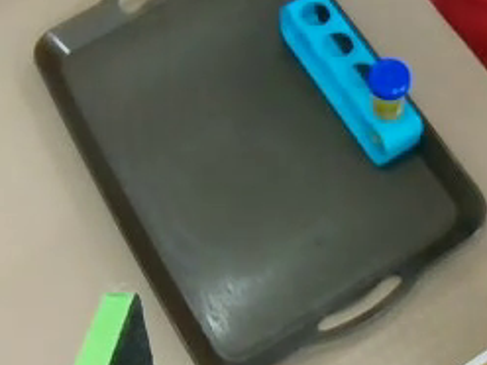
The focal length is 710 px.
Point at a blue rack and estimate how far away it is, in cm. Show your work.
Location: (319, 34)
Edge pixels: (295, 0), (406, 152)
Size in pixels = √((406 − 295)² + (152 − 0)²) = 188 px
Real size ≈ 17.5 cm
Depth = focal length × real size / size in pixels = 710 × 17.5 / 188 = 66.1 cm
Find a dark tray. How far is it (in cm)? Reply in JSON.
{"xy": [271, 240], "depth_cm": 61.8}
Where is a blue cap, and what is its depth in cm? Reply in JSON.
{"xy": [389, 79], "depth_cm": 56.2}
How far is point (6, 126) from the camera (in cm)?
66.3
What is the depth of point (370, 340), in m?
0.586
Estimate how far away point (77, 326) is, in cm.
58.2
